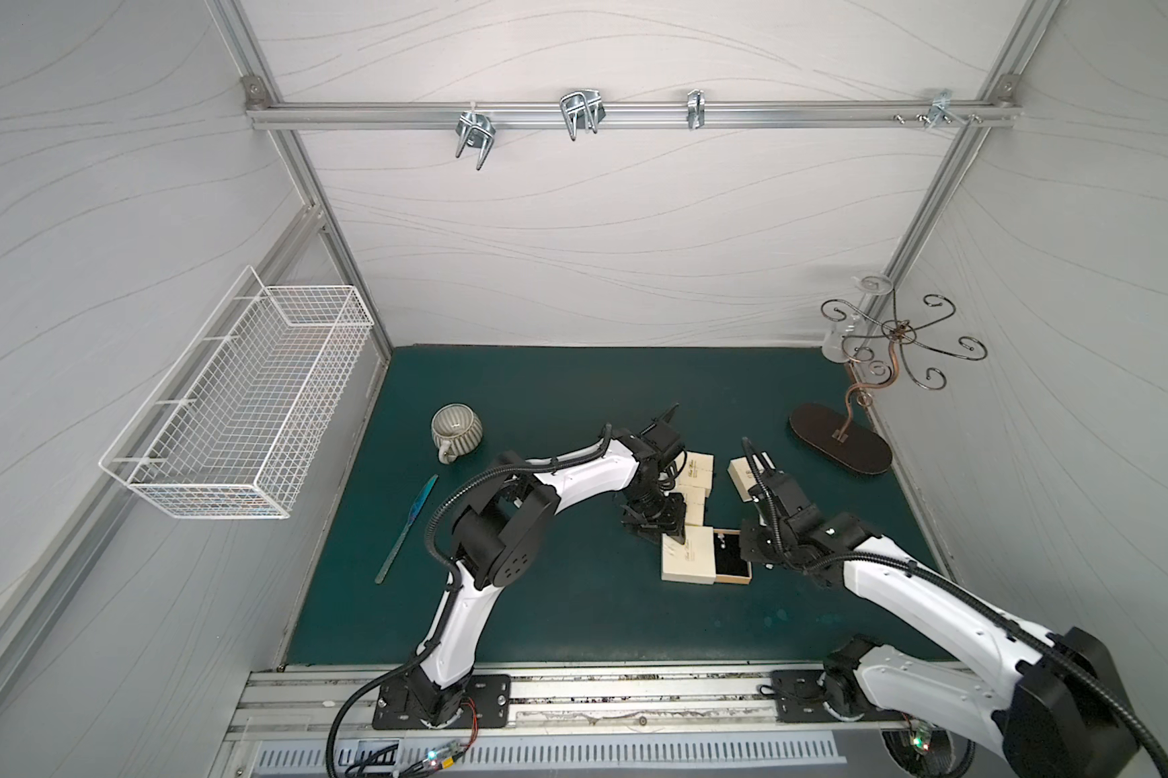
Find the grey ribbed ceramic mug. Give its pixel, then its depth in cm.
(456, 426), 107.4 cm
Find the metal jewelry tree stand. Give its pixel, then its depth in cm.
(881, 336), 82.4 cm
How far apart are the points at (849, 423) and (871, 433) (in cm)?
10.7
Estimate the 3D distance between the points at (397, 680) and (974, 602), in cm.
77.6
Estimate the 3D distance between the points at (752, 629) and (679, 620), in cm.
12.3
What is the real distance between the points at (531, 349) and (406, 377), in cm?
31.0
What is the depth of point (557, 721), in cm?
74.0
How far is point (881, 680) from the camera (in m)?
0.61
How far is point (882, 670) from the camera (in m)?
0.62
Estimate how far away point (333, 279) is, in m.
1.05
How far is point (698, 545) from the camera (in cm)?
89.1
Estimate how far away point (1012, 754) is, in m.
0.45
